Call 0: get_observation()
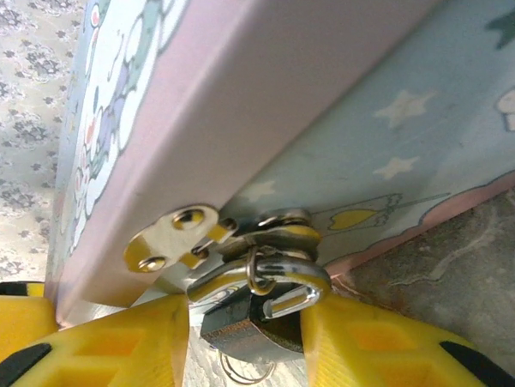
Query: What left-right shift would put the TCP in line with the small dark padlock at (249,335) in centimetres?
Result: right 0.1 centimetres
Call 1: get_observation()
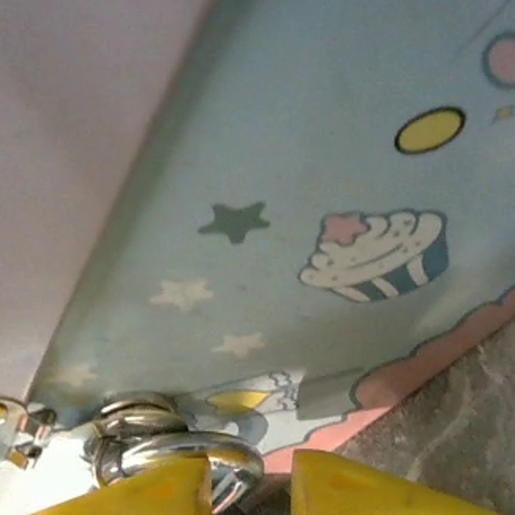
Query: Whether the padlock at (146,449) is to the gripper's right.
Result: no
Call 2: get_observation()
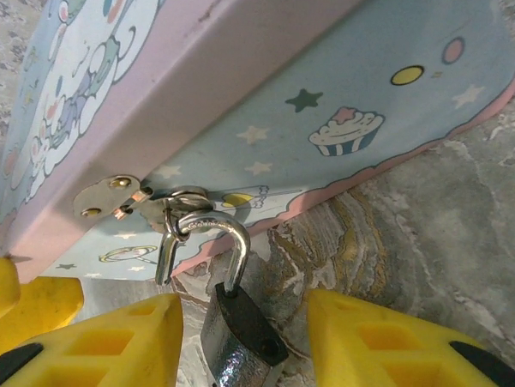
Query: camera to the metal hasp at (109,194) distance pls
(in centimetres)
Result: 7.9 centimetres
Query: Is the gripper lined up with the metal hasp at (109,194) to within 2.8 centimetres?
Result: no
